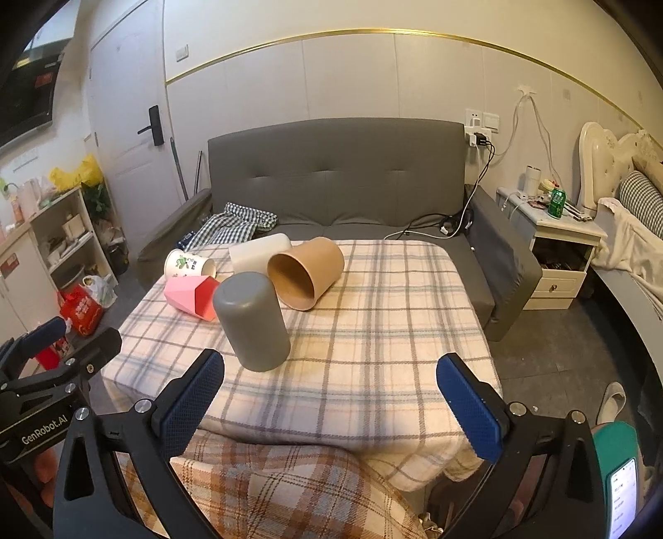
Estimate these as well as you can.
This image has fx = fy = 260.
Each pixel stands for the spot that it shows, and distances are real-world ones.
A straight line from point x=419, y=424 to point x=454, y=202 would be 940 mm long.
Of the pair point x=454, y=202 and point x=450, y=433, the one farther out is point x=454, y=202.
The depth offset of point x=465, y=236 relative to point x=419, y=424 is 700 mm.
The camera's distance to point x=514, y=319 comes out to 622 mm.
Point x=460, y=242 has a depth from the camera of 877 mm.
